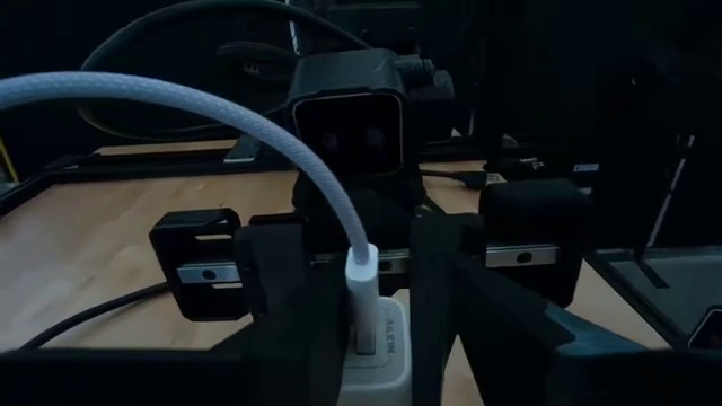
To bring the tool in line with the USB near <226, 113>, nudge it left.
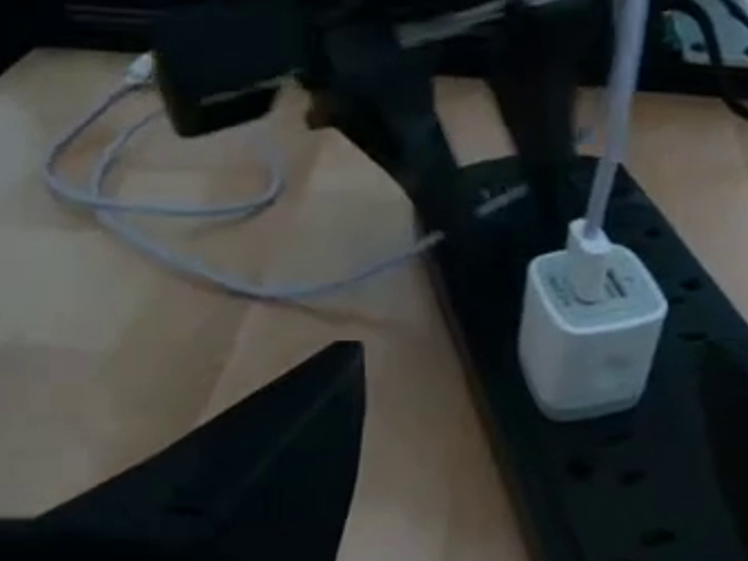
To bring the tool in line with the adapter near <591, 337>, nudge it right.
